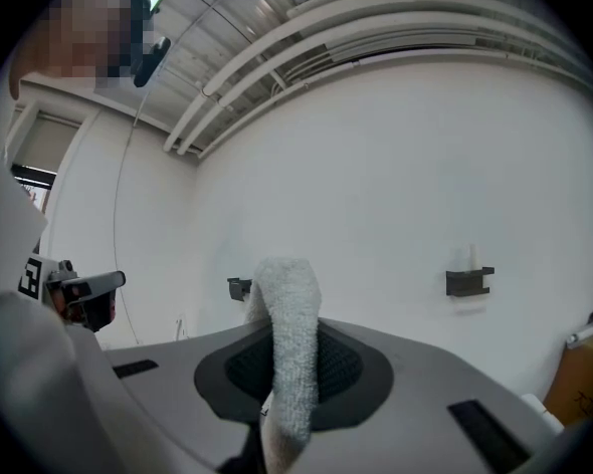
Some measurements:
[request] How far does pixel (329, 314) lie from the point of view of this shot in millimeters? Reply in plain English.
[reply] Roughly 743 mm.
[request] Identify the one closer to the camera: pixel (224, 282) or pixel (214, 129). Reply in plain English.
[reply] Should be pixel (224, 282).
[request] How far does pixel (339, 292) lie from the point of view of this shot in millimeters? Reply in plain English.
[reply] Looks like 742 mm.
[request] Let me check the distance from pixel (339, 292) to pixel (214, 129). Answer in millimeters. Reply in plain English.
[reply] My estimate is 2788 mm.
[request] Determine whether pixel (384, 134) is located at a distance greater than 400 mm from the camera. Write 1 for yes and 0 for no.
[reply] 1
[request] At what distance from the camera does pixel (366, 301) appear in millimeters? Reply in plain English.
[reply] 667 mm.
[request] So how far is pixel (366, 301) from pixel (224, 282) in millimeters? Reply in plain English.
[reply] ~1126 mm
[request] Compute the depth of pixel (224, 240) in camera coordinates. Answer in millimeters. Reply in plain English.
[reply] Maybe 1311 mm.
